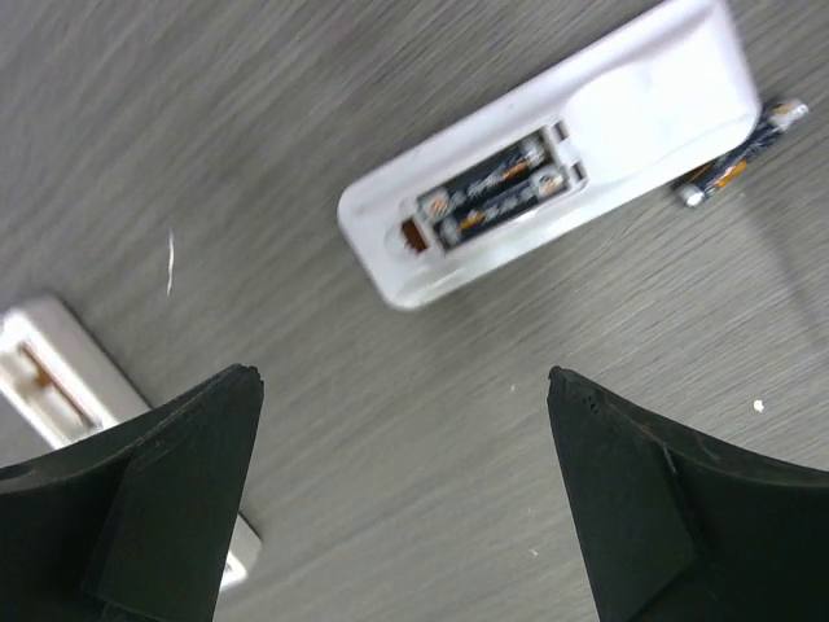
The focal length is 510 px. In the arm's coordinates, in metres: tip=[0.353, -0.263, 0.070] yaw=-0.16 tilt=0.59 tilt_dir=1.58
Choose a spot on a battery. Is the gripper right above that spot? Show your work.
Battery: pixel (781, 115)
Going straight down, the gripper lands at: (421, 320)
Error right in the picture ≈ 0.115 m
Error up in the picture ≈ 0.074 m
Picture right, in the arm's axes = (cos(yaw), sin(yaw)) = (cos(-0.16), sin(-0.16)) = (0.987, -0.159)
Picture up, in the arm's axes = (-sin(yaw), cos(yaw)) = (0.159, 0.987)
Move = error right × picture right + error up × picture up = 0.115 × (0.987, -0.159) + 0.074 × (0.159, 0.987) = (0.125, 0.055) m
Goal = tip + move = (0.353, -0.263) + (0.125, 0.055) = (0.478, -0.208) m
Distance to move = √(0.125² + 0.055²) = 0.137 m
Lined up (within 0.02 m)? 0.137 ≥ 0.02, so no
